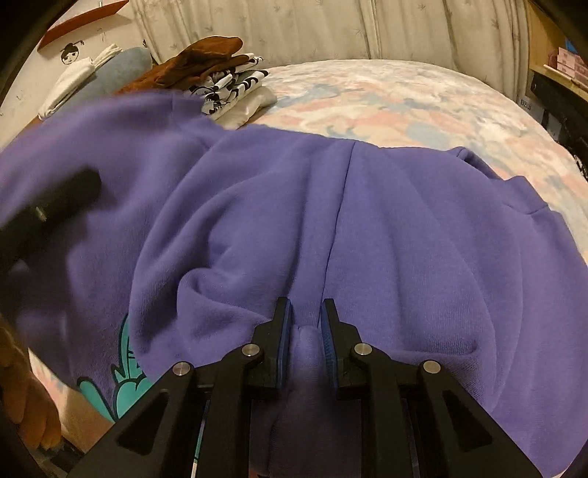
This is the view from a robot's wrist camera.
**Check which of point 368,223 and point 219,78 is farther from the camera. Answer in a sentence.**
The farther one is point 219,78.

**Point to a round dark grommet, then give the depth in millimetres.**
This image doesn't seem to have a round dark grommet in it.

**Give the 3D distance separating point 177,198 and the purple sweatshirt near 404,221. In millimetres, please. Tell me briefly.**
165 mm or so.

